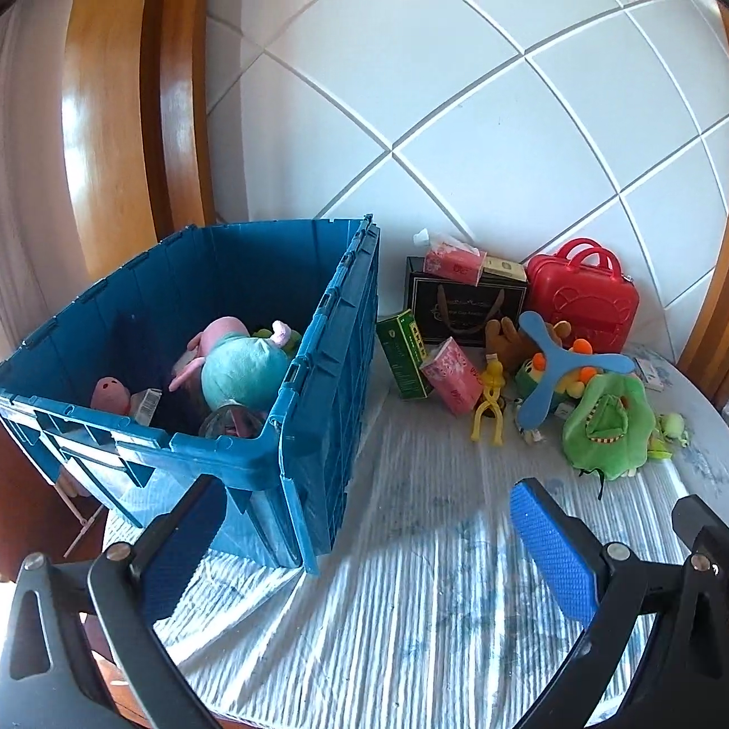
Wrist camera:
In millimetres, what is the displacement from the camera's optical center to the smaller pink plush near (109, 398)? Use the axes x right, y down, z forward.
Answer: (-321, 26, 345)
